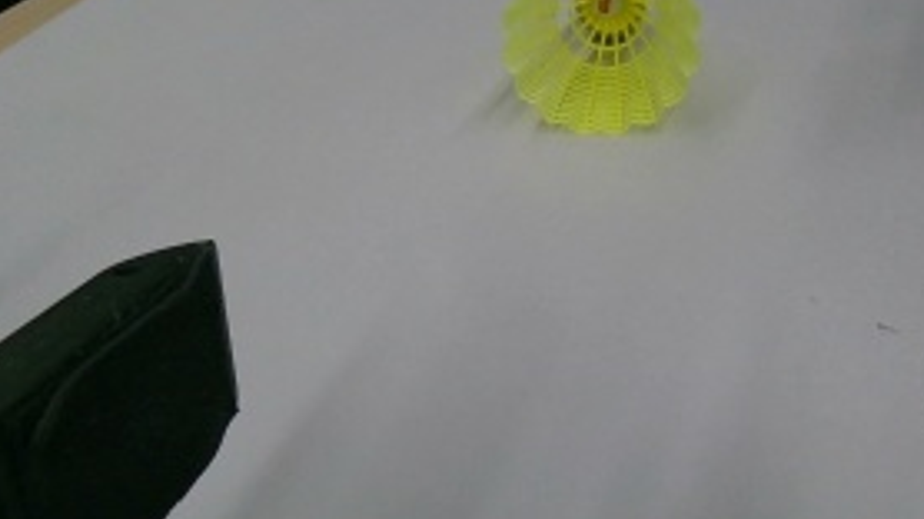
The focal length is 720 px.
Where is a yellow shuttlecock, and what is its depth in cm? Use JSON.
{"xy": [599, 54], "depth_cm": 24.9}
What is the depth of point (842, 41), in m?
0.283
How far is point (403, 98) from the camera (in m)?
0.279
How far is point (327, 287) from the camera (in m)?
0.213
